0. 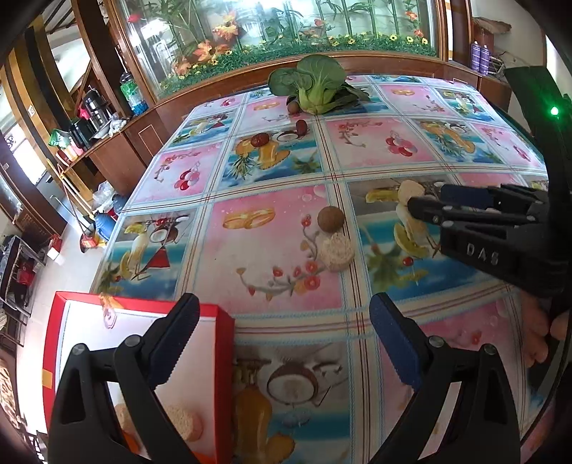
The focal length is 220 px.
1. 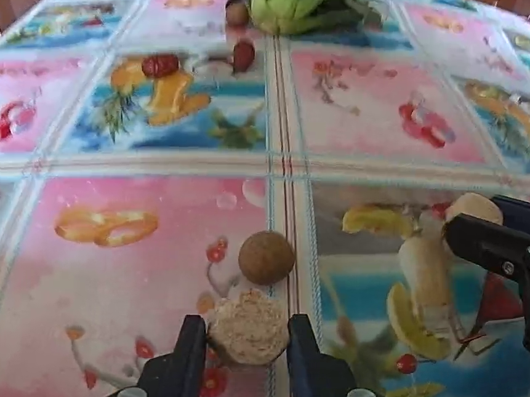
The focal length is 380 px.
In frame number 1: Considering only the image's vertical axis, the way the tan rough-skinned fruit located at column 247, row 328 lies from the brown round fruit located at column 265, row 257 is down.
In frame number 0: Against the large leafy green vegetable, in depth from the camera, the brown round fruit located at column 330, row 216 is closer.
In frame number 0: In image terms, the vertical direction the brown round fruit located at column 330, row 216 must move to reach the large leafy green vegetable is up.
